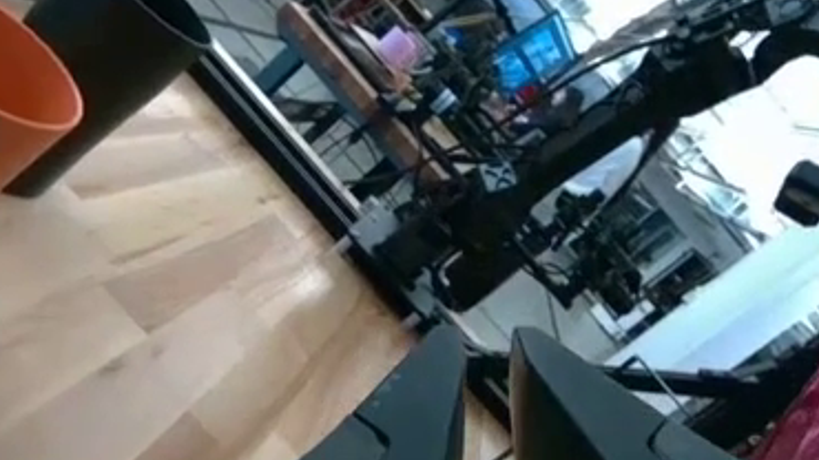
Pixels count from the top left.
Turning the photo 90 degrees so its left edge becomes the bottom, would the mid-sized black plastic cup be above or below the gripper? Answer: below
If this photo were printed on thin paper and viewed from the printed side, on which side would the mid-sized black plastic cup be: right or left? Answer: left
